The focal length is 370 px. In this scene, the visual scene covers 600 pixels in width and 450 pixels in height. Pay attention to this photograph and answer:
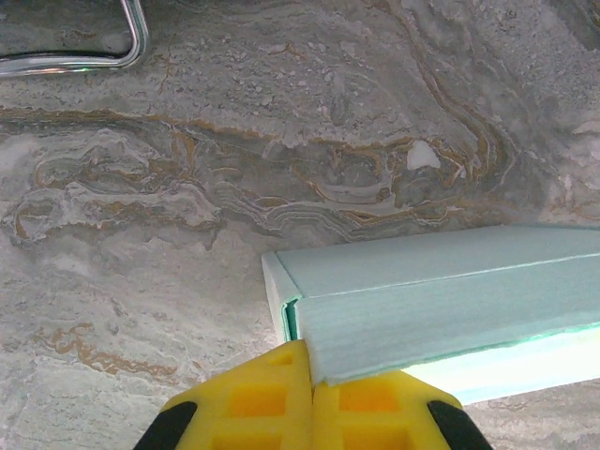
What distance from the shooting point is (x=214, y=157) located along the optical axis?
198 millimetres

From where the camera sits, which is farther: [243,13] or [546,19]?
[546,19]

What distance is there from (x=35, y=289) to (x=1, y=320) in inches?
0.83

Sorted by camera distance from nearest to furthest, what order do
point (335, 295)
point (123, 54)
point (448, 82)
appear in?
point (335, 295) < point (123, 54) < point (448, 82)

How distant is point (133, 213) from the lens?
0.625 feet

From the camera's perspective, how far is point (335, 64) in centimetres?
20.9

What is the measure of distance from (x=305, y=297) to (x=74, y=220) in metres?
0.14

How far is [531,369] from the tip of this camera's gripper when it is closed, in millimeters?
75

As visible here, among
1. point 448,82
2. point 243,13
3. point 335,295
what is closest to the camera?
point 335,295

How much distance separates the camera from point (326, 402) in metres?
0.06

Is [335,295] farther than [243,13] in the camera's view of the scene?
No

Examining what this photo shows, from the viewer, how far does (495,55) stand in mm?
228

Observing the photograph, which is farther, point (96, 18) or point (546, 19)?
point (546, 19)

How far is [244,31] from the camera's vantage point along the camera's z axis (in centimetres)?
20.0

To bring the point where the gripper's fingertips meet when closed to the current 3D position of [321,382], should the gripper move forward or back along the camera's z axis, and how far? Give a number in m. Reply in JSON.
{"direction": "back", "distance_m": 0.024}

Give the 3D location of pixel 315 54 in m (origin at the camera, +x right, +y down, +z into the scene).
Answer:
(0.006, -0.097, 0.207)

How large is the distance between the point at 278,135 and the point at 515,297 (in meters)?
0.14

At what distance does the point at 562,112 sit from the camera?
23.7 centimetres

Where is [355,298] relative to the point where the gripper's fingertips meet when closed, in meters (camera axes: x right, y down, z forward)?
(0.014, -0.013, 0.020)

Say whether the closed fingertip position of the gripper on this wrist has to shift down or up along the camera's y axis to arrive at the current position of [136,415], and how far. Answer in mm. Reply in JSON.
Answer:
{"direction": "down", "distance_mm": 65}

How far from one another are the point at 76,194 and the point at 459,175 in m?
0.21

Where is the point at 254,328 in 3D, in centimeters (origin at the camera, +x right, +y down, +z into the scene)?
(-2.8, 5.7, 20.3)

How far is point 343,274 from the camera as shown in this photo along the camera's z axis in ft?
0.47

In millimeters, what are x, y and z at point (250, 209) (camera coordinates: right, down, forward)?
(-29, -9, 202)

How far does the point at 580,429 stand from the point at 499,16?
0.900 feet

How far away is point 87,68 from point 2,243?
96 millimetres

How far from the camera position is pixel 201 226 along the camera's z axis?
0.20 meters
